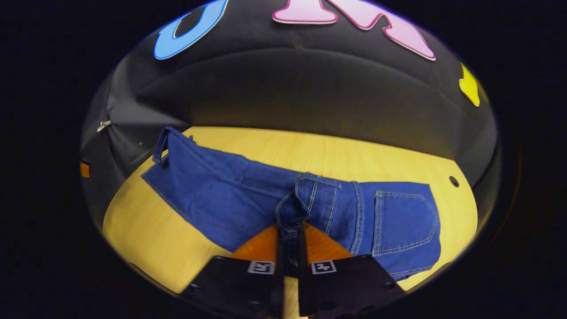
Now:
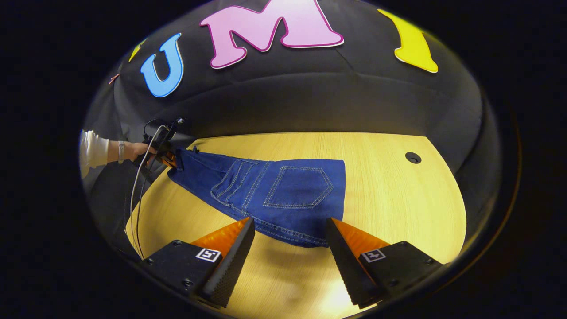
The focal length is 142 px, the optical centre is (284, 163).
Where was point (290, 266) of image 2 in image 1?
out of view
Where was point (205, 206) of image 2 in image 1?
hidden
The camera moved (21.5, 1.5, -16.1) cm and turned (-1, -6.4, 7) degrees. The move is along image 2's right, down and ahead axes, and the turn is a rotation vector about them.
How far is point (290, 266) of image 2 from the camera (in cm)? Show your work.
In image 1: out of view, so can't triangulate
Estimated depth ≈ 17.7 cm
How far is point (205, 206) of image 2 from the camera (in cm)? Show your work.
In image 1: hidden, so can't triangulate
Estimated depth ≈ 31.0 cm
